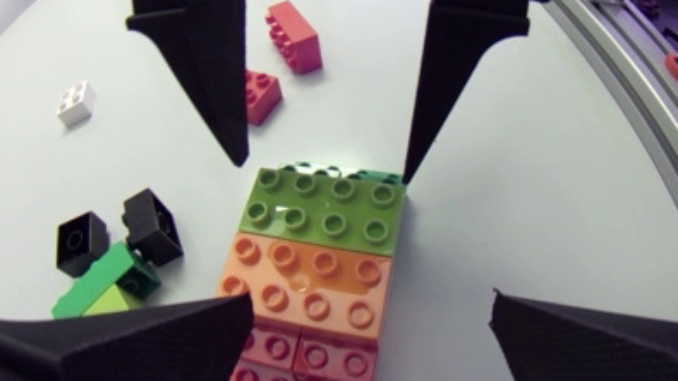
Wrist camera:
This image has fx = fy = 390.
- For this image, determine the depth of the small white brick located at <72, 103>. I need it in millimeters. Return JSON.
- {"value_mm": 279}
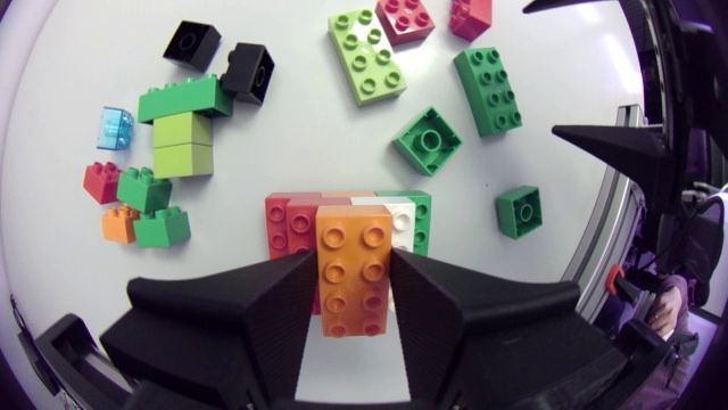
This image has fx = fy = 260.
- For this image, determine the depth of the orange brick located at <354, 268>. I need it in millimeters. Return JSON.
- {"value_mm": 107}
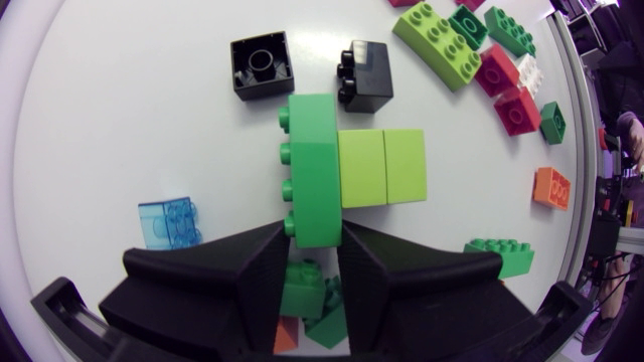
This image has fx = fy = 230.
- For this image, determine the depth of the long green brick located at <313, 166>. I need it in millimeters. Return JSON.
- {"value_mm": 102}
